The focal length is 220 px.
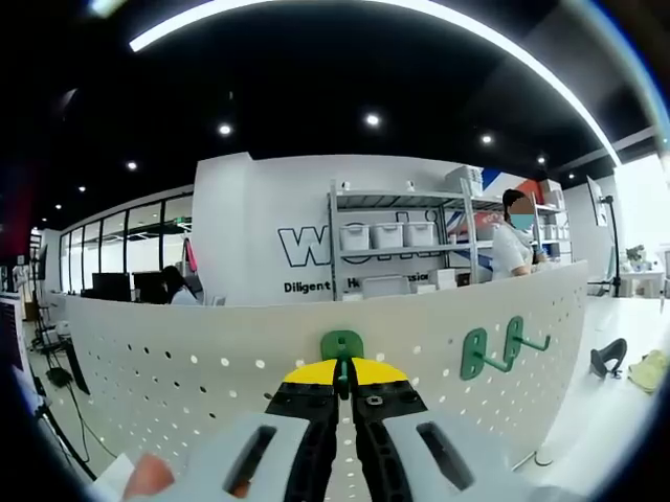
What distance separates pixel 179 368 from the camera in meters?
0.12

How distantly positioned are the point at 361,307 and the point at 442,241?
2.92 m

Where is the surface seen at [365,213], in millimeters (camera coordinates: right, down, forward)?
(304, -511, 2627)

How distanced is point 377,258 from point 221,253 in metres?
1.80

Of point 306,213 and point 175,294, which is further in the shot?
point 306,213

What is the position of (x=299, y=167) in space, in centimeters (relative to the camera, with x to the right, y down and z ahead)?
(-50.6, -109.8, 256.6)

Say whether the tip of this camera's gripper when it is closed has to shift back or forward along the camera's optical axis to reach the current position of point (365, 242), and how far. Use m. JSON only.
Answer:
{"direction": "forward", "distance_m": 1.960}

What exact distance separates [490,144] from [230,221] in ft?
12.39

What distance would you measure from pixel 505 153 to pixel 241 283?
4.33 meters

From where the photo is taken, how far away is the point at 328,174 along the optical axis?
260.1cm

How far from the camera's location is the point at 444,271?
222.2cm

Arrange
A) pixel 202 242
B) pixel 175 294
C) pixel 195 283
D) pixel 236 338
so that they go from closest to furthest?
pixel 236 338 < pixel 175 294 < pixel 195 283 < pixel 202 242

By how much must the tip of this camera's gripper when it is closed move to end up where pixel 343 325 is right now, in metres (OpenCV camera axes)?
(0.005, -0.009, 0.004)

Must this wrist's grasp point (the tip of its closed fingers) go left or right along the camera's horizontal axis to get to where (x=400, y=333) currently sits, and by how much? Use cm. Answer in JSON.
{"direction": "right", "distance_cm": 4.1}

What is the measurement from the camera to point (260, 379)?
122 mm

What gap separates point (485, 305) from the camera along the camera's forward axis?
0.14 m

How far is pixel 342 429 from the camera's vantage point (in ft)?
0.41

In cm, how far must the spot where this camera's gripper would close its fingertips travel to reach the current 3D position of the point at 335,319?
1.3

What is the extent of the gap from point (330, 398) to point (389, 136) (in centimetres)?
297.2

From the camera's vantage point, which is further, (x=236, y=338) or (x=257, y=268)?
(x=257, y=268)

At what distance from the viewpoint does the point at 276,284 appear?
2.44m

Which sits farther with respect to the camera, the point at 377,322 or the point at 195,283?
the point at 195,283

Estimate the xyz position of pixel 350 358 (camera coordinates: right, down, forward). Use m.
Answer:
(0.005, 0.056, 0.113)

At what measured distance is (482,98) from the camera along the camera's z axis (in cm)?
169.0

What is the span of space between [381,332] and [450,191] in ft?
9.72

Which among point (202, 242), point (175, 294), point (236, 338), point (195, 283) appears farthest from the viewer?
point (202, 242)

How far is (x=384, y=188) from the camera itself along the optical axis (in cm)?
266.7
